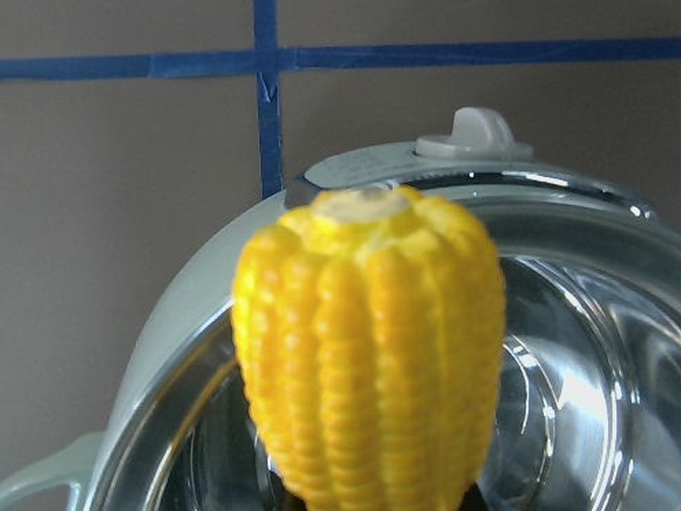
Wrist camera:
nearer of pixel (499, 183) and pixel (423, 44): pixel (499, 183)
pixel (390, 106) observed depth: 294 mm
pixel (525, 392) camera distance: 290 mm
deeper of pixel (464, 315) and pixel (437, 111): pixel (437, 111)
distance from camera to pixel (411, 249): 113 mm
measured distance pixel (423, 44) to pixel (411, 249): 203 mm
